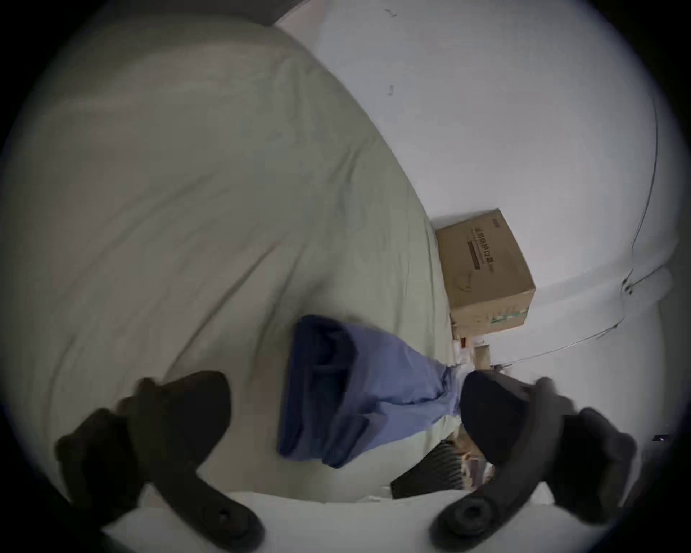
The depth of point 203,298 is 4.2 inches.
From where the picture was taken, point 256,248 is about 6.0 inches away.
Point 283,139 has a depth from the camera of 8.4 inches.
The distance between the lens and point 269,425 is 4.4 inches.
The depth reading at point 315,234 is 8.6 inches.
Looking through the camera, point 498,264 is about 36.2 inches away.
